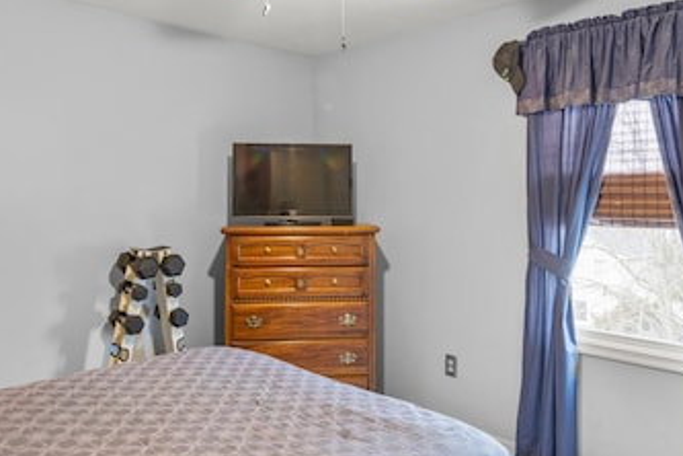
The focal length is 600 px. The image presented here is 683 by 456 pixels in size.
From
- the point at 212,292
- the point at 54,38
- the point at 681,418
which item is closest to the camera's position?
the point at 681,418

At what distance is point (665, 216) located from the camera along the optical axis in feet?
8.80

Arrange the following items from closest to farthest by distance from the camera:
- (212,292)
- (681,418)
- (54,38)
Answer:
(681,418) → (54,38) → (212,292)

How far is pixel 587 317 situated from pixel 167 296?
2241mm

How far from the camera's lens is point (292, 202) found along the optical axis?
12.4 feet

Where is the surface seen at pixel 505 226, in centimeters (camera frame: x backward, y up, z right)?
(-324, 1, 89)

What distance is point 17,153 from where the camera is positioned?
3.07 meters

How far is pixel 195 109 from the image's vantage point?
12.2 ft

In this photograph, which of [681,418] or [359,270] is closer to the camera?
[681,418]

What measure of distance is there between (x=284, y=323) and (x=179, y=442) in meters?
1.84

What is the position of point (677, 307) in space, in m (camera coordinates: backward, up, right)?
(-2.73, -0.36, 1.55)

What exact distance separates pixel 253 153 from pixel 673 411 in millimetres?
2620

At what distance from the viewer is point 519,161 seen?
316 centimetres

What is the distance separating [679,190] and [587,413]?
117cm

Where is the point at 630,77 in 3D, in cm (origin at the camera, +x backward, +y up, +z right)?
(-267, 68, 130)

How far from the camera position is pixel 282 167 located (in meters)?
3.75

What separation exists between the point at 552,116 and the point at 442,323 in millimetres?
1358

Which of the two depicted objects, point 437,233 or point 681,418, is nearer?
point 681,418

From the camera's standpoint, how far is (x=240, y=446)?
1543 millimetres

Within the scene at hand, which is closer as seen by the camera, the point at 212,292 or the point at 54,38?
the point at 54,38

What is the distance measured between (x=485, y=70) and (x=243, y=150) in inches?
59.4

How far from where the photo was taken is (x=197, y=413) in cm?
177

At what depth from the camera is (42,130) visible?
315cm
